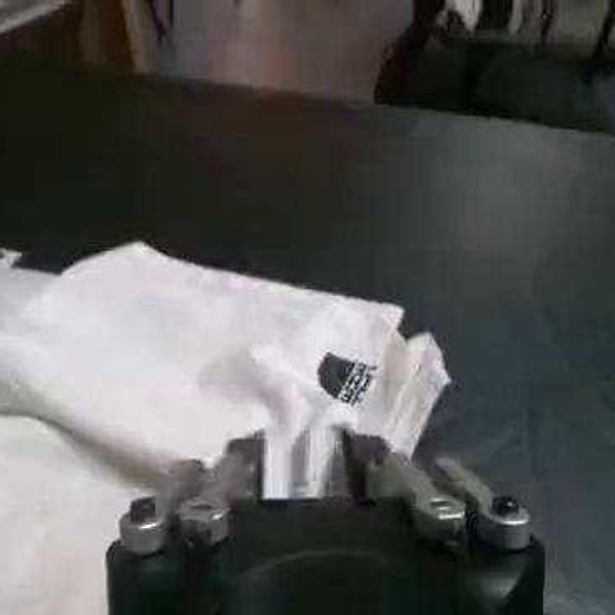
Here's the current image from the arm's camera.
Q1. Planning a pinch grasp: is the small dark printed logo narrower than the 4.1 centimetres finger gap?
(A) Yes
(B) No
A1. A

